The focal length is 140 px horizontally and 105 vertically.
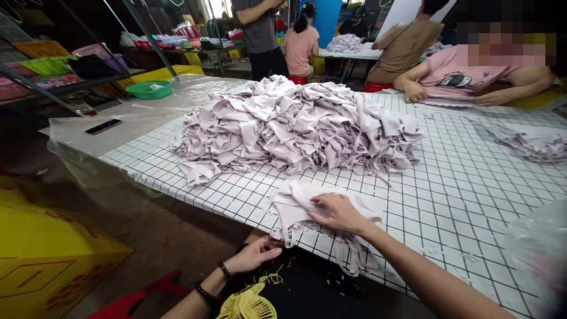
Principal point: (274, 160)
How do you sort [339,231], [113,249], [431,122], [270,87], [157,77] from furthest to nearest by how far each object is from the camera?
[157,77] → [113,249] → [431,122] → [270,87] → [339,231]

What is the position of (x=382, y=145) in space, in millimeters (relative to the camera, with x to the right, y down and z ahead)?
(352, -67, 455)

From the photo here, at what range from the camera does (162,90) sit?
3.178 feet

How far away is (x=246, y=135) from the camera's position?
458mm

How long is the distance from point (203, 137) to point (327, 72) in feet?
10.602

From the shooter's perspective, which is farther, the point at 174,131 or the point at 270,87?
the point at 174,131

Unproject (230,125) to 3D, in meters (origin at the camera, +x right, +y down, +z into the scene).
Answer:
(-0.153, -0.159, 0.477)

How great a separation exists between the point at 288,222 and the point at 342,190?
0.215m

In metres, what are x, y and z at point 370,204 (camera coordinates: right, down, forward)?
(0.282, 0.173, 0.410)

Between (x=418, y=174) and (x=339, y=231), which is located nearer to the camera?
(x=339, y=231)

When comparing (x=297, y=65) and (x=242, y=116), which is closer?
(x=242, y=116)

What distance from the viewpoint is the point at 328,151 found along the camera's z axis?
1.494 ft

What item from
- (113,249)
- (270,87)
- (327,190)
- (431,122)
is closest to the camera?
(327,190)

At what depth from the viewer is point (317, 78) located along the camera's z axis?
8.630 feet

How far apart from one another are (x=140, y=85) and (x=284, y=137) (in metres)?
1.306

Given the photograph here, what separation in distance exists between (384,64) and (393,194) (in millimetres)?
1928

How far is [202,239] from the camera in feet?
3.242

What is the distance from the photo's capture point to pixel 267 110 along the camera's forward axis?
477 millimetres

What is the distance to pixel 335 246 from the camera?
0.339 m

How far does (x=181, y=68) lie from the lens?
5.044 ft

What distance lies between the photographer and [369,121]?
42.5 centimetres

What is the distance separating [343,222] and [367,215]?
0.138 meters

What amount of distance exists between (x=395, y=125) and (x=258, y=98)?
462 millimetres
